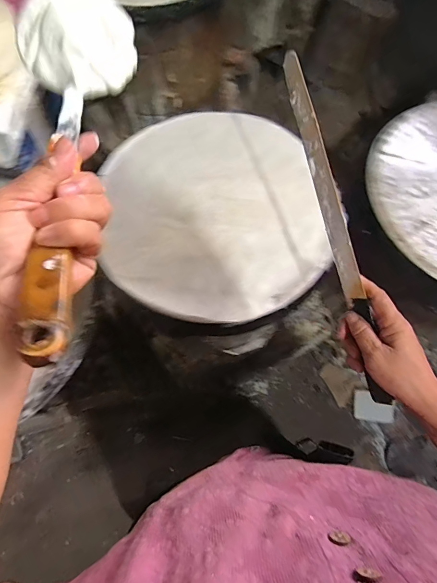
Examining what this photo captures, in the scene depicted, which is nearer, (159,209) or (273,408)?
(159,209)

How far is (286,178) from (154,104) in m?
0.550

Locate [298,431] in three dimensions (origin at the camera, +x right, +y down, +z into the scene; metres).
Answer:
(0.261, 0.456, 1.161)

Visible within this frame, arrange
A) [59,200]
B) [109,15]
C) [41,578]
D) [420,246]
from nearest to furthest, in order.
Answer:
[59,200] → [109,15] → [420,246] → [41,578]

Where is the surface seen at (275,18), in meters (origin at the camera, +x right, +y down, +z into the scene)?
(0.180, -0.858, 1.122)

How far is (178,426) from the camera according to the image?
1.161 metres

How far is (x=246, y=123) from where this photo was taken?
0.594 metres

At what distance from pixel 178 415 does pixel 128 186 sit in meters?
0.842

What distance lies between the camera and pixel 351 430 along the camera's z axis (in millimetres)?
1176

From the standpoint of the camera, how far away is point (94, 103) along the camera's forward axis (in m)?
1.074

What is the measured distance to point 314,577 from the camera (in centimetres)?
21.6

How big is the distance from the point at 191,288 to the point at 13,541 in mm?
1101

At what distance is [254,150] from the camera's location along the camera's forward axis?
1.892ft

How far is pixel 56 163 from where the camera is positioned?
0.219m

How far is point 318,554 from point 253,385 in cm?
100.1

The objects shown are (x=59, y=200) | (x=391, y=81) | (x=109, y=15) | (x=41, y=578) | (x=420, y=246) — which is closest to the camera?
(x=59, y=200)

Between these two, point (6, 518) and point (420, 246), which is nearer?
point (420, 246)

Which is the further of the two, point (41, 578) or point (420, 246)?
point (41, 578)

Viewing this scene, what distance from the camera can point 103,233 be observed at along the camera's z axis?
1.688 feet

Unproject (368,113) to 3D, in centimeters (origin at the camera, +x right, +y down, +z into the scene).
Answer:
(65.1, -77.4, 155.2)

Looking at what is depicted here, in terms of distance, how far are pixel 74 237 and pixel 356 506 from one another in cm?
30.7

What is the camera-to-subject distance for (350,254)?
1.292 feet

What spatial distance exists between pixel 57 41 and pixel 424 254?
0.522 meters
